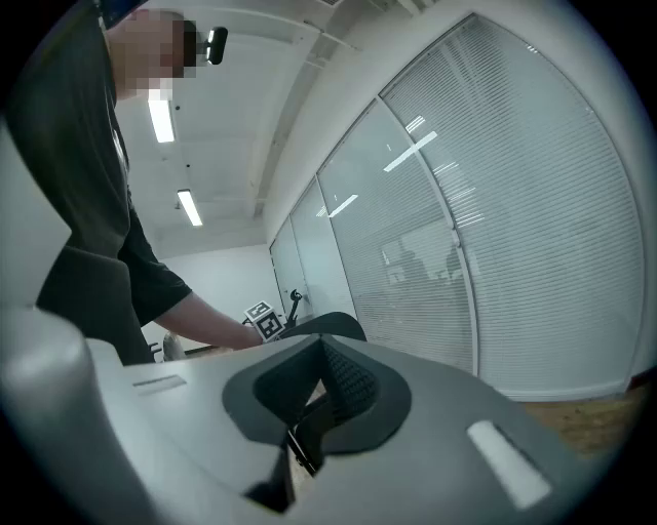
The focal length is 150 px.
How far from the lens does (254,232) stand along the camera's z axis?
426.3 cm

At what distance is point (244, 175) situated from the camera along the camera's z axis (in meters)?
2.76

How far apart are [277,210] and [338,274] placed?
2.18 m

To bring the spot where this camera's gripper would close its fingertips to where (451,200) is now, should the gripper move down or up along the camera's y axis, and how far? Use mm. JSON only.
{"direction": "up", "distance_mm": 419}

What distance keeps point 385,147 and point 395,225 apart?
0.64 m

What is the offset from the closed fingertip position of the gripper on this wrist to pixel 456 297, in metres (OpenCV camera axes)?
(0.846, 0.183, 0.706)

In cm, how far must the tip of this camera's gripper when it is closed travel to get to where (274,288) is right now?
451.6

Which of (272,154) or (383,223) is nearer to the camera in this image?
(383,223)

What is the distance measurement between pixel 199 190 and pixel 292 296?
9.583 feet

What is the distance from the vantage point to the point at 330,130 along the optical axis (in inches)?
57.02

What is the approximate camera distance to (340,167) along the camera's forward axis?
1.50 meters

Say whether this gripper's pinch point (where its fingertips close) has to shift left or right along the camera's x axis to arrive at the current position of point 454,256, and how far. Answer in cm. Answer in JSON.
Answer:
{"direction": "right", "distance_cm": 79.9}

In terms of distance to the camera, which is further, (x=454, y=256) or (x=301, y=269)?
(x=301, y=269)

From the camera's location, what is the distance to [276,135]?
2.12 meters

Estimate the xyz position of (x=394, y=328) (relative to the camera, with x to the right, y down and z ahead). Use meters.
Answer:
(0.624, 0.613, 1.275)

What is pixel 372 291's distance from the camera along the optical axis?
1446 millimetres

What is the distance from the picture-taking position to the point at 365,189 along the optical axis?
4.209ft

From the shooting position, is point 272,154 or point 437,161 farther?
point 272,154

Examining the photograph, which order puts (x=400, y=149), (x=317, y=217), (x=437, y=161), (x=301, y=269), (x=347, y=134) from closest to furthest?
(x=437, y=161) < (x=400, y=149) < (x=347, y=134) < (x=317, y=217) < (x=301, y=269)

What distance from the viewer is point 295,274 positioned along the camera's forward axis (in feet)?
10.07

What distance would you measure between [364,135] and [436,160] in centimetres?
71.7

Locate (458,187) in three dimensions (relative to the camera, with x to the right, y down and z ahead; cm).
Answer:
(77.3, -43.4, 69.1)

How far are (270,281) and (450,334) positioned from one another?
4.22 meters

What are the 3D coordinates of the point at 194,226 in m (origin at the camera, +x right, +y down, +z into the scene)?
(-3.533, -0.949, 3.384)

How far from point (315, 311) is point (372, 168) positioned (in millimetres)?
2222

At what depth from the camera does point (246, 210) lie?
3878 millimetres

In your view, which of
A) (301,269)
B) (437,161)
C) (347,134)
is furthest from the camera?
(301,269)
